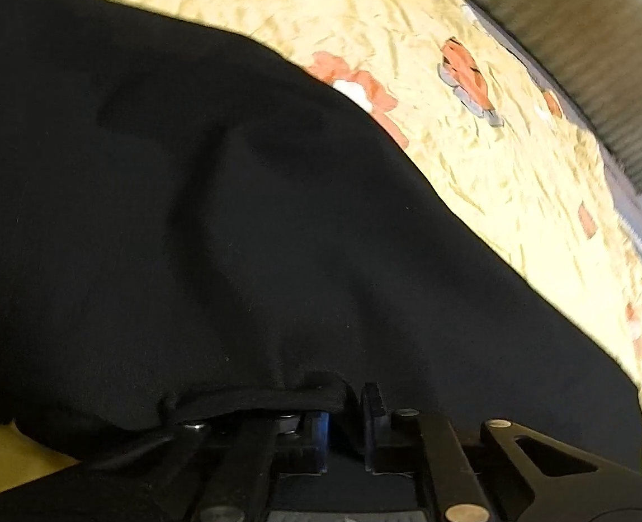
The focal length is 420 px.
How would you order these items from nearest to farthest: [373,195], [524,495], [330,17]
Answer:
[524,495], [373,195], [330,17]

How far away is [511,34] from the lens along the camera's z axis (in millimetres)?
1197

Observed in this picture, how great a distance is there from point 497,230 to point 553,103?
67.8 cm

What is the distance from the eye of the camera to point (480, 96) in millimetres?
433

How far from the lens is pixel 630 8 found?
0.965 metres

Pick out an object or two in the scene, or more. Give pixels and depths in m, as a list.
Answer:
- bedspread (518, 189): 0.375 m
- pants (182, 201): 0.153 m

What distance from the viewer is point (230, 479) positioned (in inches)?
2.63

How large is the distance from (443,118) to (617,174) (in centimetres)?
155.3

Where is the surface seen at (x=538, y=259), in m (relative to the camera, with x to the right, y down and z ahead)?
(0.200, -0.004, 0.347)

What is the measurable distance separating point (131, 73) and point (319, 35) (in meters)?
0.196

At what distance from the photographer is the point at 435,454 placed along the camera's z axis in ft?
0.244

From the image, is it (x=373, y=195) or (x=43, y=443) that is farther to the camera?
(x=373, y=195)

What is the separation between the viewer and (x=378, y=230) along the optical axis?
0.195 meters

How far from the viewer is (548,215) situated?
40.3 centimetres

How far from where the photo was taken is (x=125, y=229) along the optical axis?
13.8 cm

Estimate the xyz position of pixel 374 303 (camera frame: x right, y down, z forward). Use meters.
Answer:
(0.023, 0.018, 0.179)

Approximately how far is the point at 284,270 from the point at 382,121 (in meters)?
0.165

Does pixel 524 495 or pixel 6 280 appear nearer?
pixel 524 495
